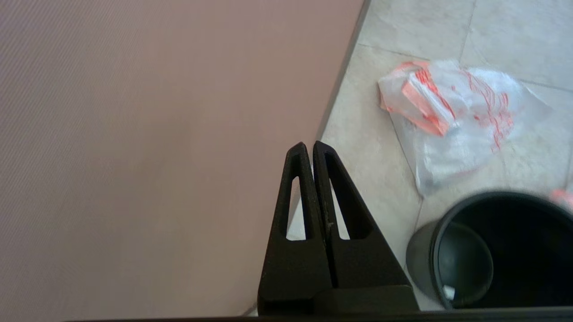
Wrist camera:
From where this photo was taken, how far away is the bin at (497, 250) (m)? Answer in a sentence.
The z-distance from the camera to the bin at (497, 250) is 0.669 meters.

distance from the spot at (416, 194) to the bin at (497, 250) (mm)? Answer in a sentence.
Taking depth into account, the spot at (416, 194) and the bin at (497, 250) are 215 millimeters apart.

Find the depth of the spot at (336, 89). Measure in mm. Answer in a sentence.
The depth of the spot at (336, 89) is 833 millimeters.

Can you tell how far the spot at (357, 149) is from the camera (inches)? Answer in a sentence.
Seen from the camera, the spot at (357, 149) lies at a depth of 32.6 inches.

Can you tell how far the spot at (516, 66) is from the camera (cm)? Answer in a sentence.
From where the picture was taken, the spot at (516, 66) is about 83.3 centimeters away.

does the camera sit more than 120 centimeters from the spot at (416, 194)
No

